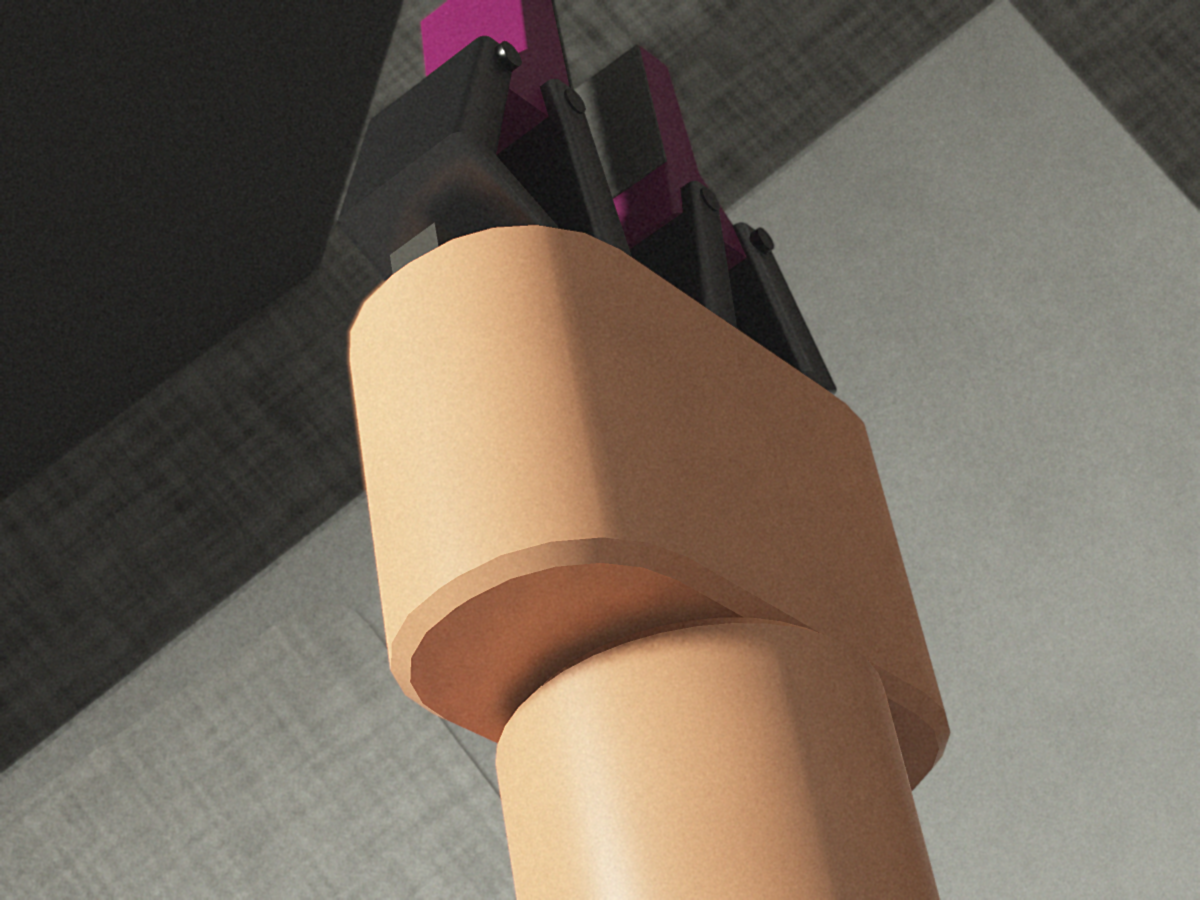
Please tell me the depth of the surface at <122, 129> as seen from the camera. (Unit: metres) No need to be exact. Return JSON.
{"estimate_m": 1.09}
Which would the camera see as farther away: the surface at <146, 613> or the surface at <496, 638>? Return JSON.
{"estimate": "surface at <146, 613>"}
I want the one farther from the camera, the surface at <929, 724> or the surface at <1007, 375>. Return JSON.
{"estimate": "surface at <1007, 375>"}
